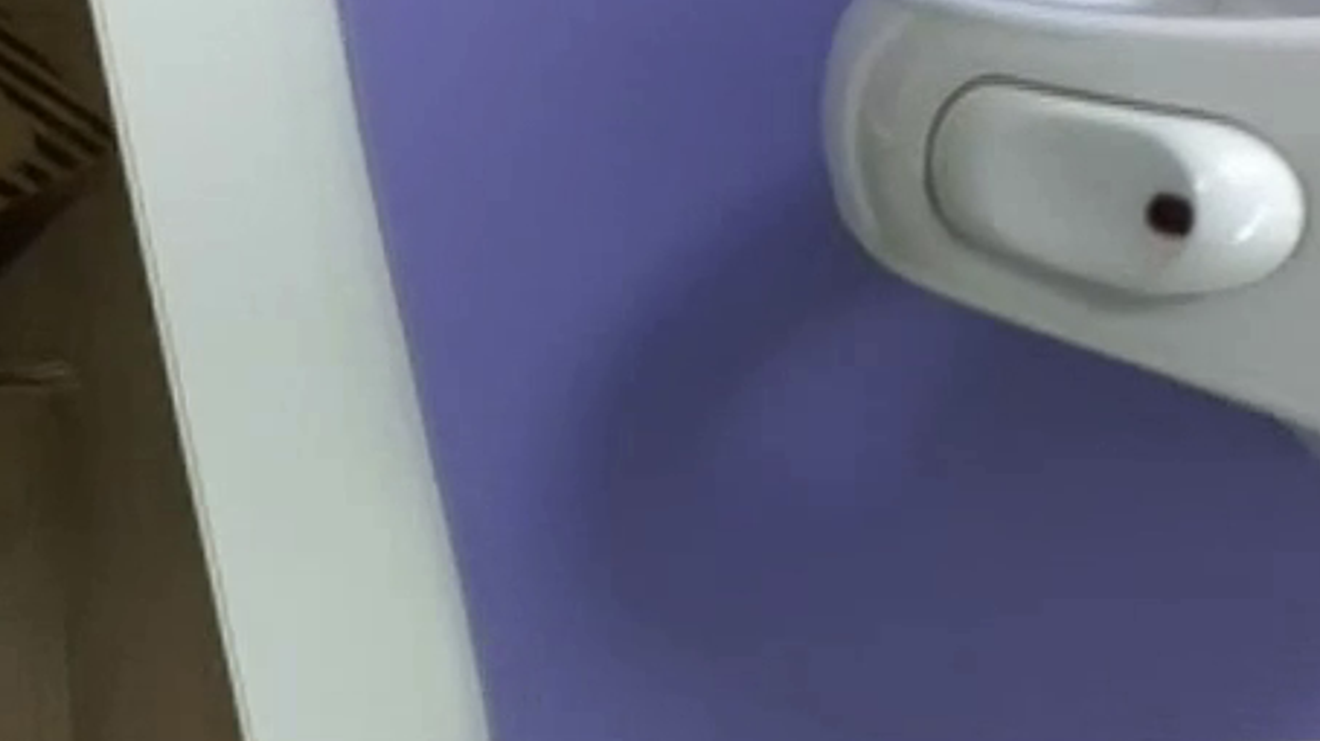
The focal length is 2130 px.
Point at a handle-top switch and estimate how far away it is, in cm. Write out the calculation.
Pixel: (1091, 181)
Edge pixels: (925, 166), (1300, 233)
Size in pixels = √((1300 − 925)² + (233 − 166)²) = 381 px
Real size ≈ 3.8 cm
Depth = focal length × real size / size in pixels = 2130 × 3.8 / 381 = 21.2 cm
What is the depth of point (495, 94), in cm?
37.6
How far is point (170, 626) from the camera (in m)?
1.206
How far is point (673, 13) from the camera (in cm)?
36.7
